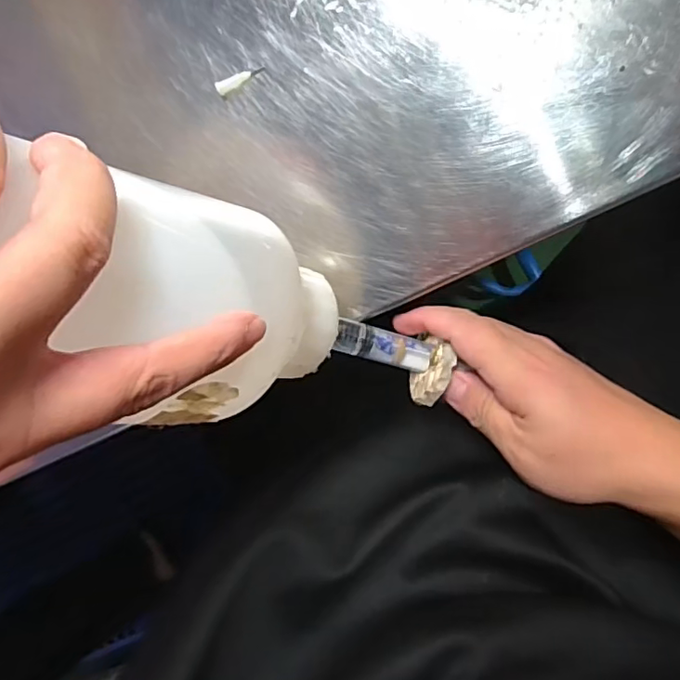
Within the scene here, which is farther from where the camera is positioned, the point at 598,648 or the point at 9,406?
the point at 598,648

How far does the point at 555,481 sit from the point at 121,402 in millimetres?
185

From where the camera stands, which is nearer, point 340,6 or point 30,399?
point 30,399

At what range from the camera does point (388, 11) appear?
9.34 inches

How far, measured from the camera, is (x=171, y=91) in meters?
0.277

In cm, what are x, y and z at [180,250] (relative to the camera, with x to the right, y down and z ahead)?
(-5.1, -3.2, 19.0)

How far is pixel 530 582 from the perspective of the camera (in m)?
0.261

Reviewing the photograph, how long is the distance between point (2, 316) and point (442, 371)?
0.191m

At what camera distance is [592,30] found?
0.216m

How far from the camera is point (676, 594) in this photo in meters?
0.273

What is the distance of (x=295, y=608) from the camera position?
10.08 inches

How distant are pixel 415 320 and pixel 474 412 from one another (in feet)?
0.183

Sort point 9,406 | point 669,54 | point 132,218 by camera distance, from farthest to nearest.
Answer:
point 669,54 → point 132,218 → point 9,406

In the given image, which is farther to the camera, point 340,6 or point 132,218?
point 340,6

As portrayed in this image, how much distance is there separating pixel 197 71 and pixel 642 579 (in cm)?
33.8

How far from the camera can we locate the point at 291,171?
10.81 inches

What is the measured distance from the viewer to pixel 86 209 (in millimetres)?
152

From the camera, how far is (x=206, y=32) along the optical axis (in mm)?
263

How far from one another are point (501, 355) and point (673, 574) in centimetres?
14.6

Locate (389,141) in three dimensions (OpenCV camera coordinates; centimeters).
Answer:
(2.6, -10.0, 25.8)

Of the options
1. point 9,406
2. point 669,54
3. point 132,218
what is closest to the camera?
point 9,406

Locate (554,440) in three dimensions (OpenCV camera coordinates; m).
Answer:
(0.099, 0.044, 0.245)

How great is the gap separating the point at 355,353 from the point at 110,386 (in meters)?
0.137
